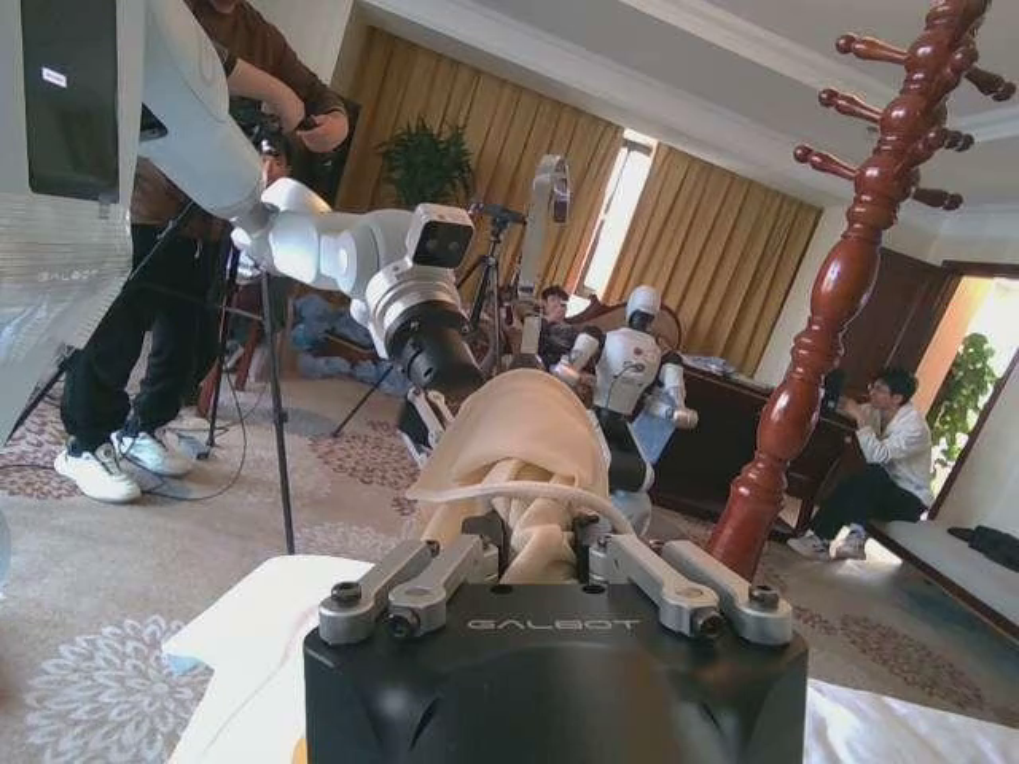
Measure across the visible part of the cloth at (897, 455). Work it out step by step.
Real size ≈ 36.0 cm
Opposite edges: (864, 457), (929, 454)
Size in the image = √((929 - 864)² + (457 - 454)²) = 65 px
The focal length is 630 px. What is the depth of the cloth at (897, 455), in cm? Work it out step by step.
Depth = focal length · real size / size in the image = 630 · 36.0 / 65 = 348.9 cm
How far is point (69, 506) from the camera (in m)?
1.681
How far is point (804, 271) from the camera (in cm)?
517.4
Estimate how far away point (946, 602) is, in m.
3.648
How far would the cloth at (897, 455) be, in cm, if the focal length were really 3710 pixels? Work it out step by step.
Depth = focal length · real size / size in the image = 3710 · 36.0 / 65 = 2054.8 cm
